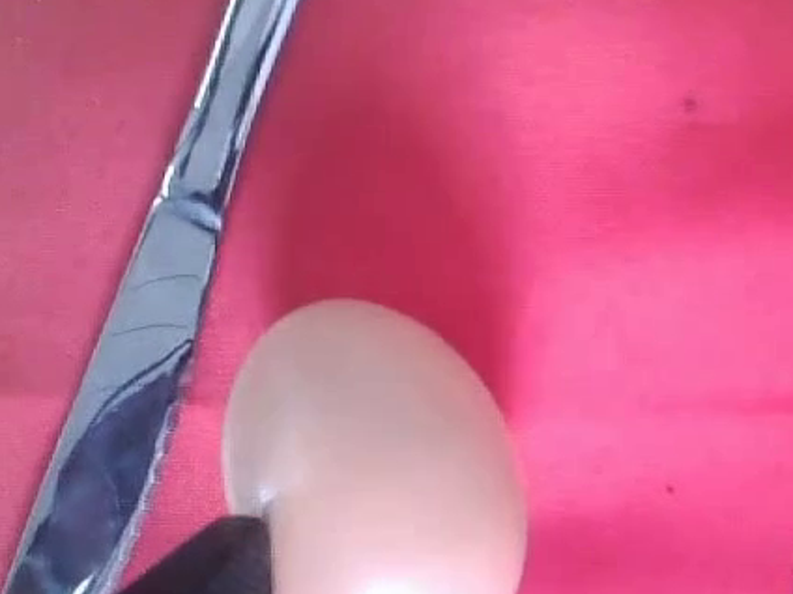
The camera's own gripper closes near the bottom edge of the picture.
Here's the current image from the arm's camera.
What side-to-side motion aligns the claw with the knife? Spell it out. Left by six centimetres
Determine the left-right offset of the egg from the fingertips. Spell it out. Left by two centimetres
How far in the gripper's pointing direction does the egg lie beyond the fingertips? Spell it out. One centimetre
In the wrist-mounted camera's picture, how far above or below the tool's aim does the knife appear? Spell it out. Up by two centimetres
